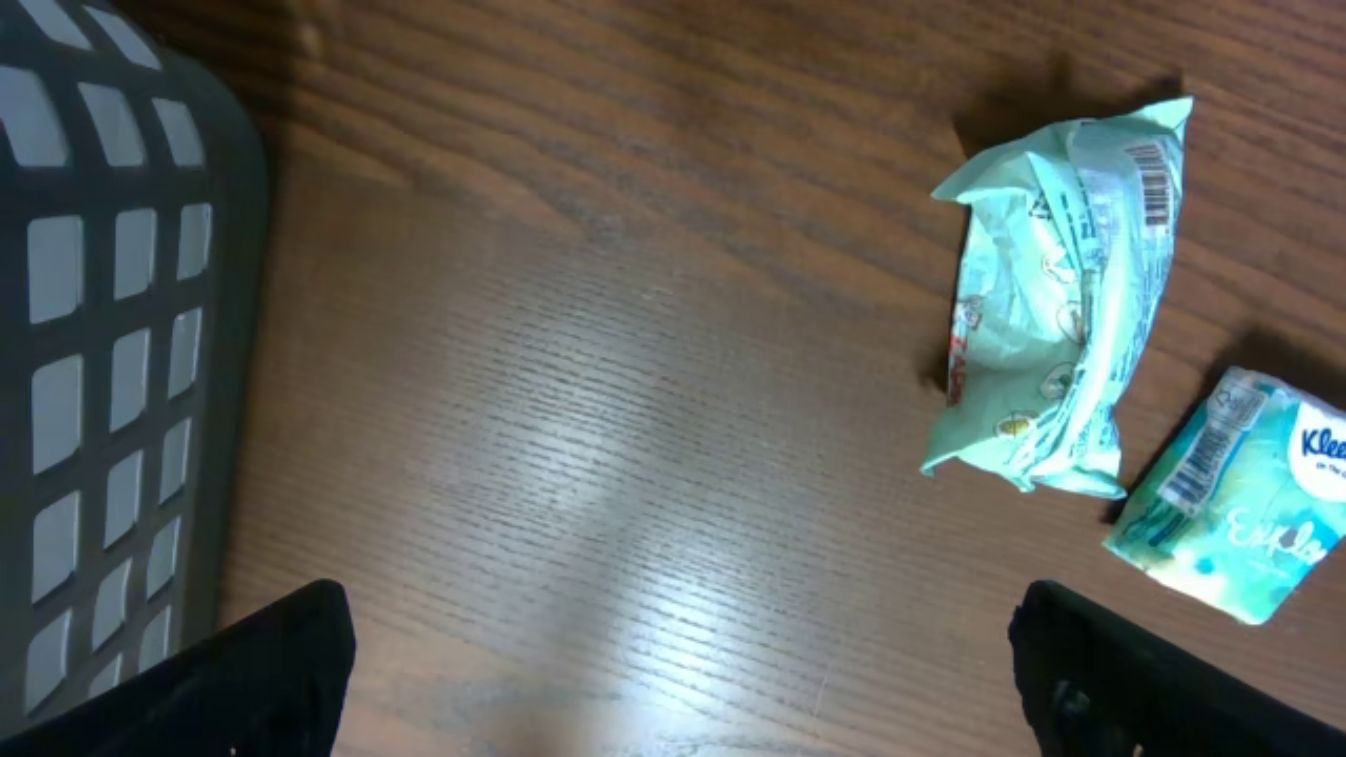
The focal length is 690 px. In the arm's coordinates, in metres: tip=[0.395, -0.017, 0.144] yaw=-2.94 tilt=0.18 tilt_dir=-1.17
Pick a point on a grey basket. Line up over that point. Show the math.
Grey basket: at (133, 169)
Where the gripper would land: (692, 357)
Gap right in the picture ≈ -0.131 m
Gap up in the picture ≈ 0.063 m
Picture right, in the arm's axes = (cos(yaw), sin(yaw)) = (cos(-2.94), sin(-2.94)) = (-0.980, -0.200)
Picture up, in the arm's axes = (-sin(yaw), cos(yaw)) = (0.200, -0.980)
Move = gap right * picture right + gap up * picture up = -0.131 * (-0.980, -0.200) + 0.063 * (0.200, -0.980) = (0.141, -0.036) m
Goal = tip + move = (0.395, -0.017) + (0.141, -0.036) = (0.536, -0.053) m
Length of the move = sqrt(0.141^2 + (-0.036)^2) = 0.146 m
Lined up to begin with (within 0.02 m)? 0.146 >= 0.02, so no
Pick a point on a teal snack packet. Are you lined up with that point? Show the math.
Teal snack packet: at (1073, 192)
Where the gripper would land: (692, 357)
Gap right in the picture ≈ 0.102 m
Gap up in the picture ≈ 0.059 m
Picture right, in the arm's axes = (cos(yaw), sin(yaw)) = (cos(-2.94), sin(-2.94)) = (-0.980, -0.200)
Picture up, in the arm's axes = (-sin(yaw), cos(yaw)) = (0.200, -0.980)
Move = gap right * picture right + gap up * picture up = 0.102 * (-0.980, -0.200) + 0.059 * (0.200, -0.980) = (-0.088, -0.078) m
Goal = tip + move = (0.395, -0.017) + (-0.088, -0.078) = (0.307, -0.095) m
Length of the move = sqrt((-0.088)^2 + (-0.078)^2) = 0.118 m
Lined up (within 0.02 m)? 0.118 >= 0.02, so no
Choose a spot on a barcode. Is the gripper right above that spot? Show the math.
Barcode: at (1147, 154)
Where the gripper would land: (692, 357)
Gap right in the picture ≈ 0.127 m
Gap up in the picture ≈ 0.069 m
Picture right, in the arm's axes = (cos(yaw), sin(yaw)) = (cos(-2.94), sin(-2.94)) = (-0.980, -0.200)
Picture up, in the arm's axes = (-sin(yaw), cos(yaw)) = (0.200, -0.980)
Move = gap right * picture right + gap up * picture up = 0.127 * (-0.980, -0.200) + 0.069 * (0.200, -0.980) = (-0.111, -0.093) m
Goal = tip + move = (0.395, -0.017) + (-0.111, -0.093) = (0.284, -0.110) m
Length of the move = sqrt((-0.111)^2 + (-0.093)^2) = 0.145 m
Lined up (within 0.02 m)? 0.145 >= 0.02, so no
